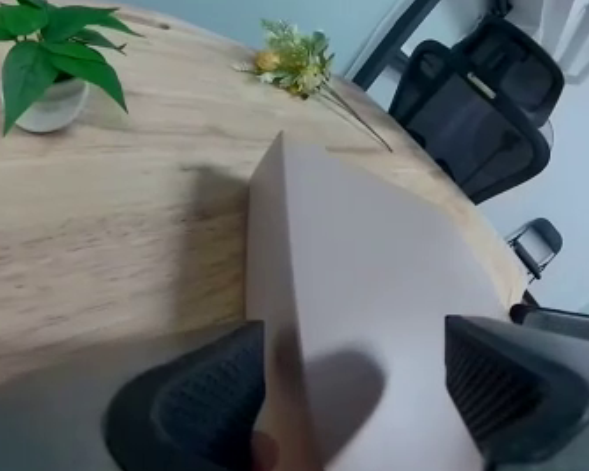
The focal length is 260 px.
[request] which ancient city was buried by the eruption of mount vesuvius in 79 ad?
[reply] pompeii was buried by that eruption, along with nearby towns like herculaneum.
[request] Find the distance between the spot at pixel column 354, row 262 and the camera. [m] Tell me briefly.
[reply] Looks like 0.124 meters.
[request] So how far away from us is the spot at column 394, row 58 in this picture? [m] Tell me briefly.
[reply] Estimated at 1.110 meters.
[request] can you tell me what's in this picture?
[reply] a gripper's two dark fingers are around a pale box-shaped object on a wooden table, with a green plant, a flower sprig and some black chairs further back.
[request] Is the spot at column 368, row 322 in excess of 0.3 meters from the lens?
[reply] No
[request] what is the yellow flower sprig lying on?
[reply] it's lying on the wooden table.
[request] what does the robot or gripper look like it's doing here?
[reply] gripping or reaching for a pale box-like object
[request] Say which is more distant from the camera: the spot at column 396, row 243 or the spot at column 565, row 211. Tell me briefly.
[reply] That's the spot at column 565, row 211.
